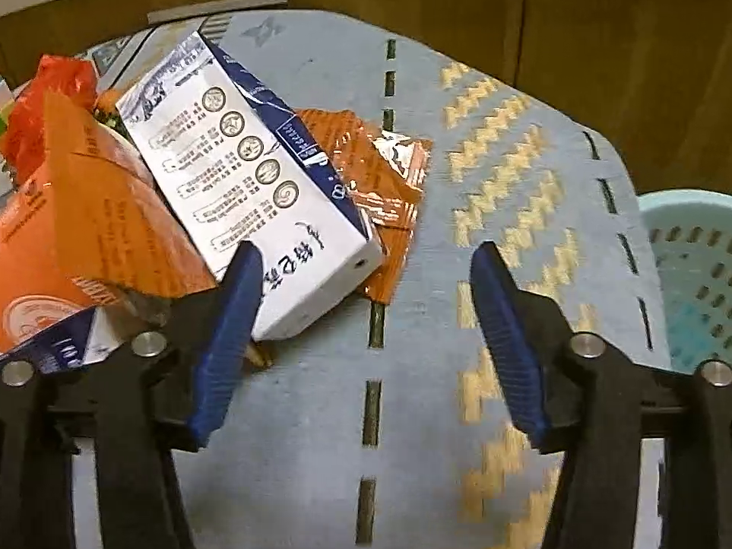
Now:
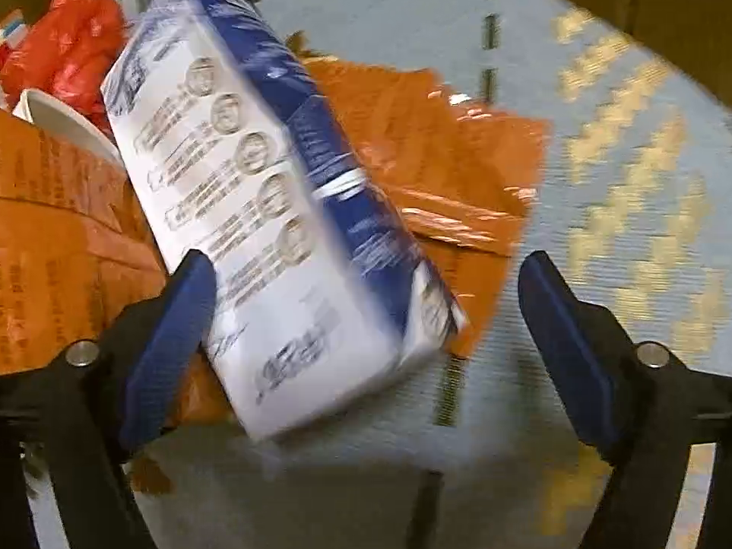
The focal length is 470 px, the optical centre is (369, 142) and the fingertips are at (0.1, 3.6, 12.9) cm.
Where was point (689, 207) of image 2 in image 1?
[545, 191]
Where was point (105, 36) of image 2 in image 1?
[84, 92]
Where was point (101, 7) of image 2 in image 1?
[81, 68]
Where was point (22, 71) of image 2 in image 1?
[27, 114]
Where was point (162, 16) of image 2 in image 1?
[185, 57]
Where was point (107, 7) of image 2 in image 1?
[85, 68]
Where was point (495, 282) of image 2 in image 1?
[402, 246]
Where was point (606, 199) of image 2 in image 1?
[481, 190]
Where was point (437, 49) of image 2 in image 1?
[350, 97]
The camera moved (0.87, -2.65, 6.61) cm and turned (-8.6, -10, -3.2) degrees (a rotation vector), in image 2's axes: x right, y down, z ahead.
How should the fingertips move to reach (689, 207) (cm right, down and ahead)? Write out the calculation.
Same point in image 1: (545, 191)
Lens distortion: too large to triangulate
Depth by eye ≈ 14.7 cm
Right of the camera ≈ 12.1 cm
Down from the camera ≈ 2.4 cm
From the fingertips = (right, down, depth) - fingertips = (12.1, 2.4, 14.7) - (0.1, 3.6, 12.9) = (12.0, -1.2, 1.8) cm
Between the fingers? no
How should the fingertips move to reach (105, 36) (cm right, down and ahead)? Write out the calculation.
Same point in image 1: (84, 92)
Lens distortion: too large to triangulate
Depth by eye ≈ 21.6 cm
Right of the camera ≈ -14.0 cm
Down from the camera ≈ -5.7 cm
From the fingertips = (right, down, depth) - fingertips = (-14.0, -5.7, 21.6) - (0.1, 3.6, 12.9) = (-14.1, -9.3, 8.7) cm
Between the fingers? no
